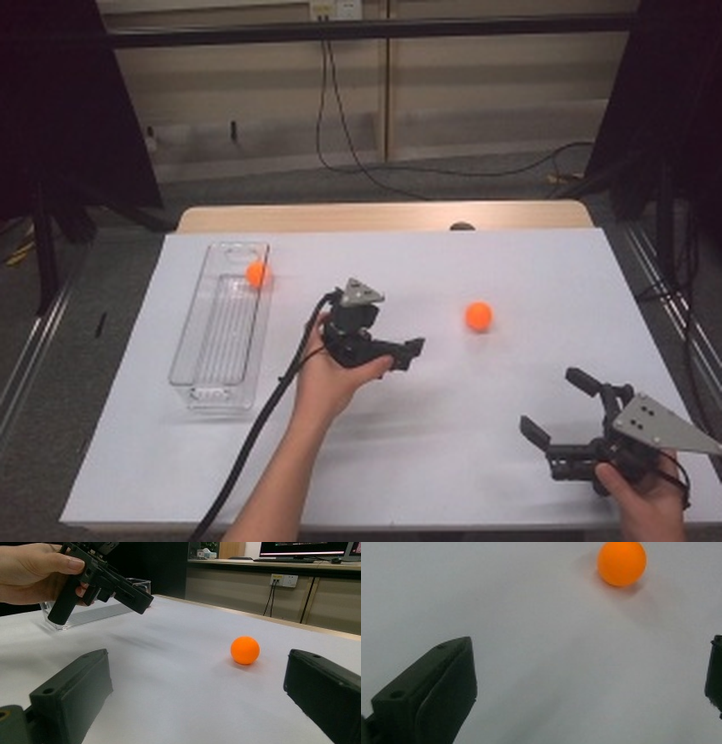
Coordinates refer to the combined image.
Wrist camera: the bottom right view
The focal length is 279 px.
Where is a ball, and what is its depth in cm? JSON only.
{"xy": [621, 560], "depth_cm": 21.3}
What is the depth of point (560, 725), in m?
0.159
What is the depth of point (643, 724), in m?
0.169
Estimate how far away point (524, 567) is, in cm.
23.2
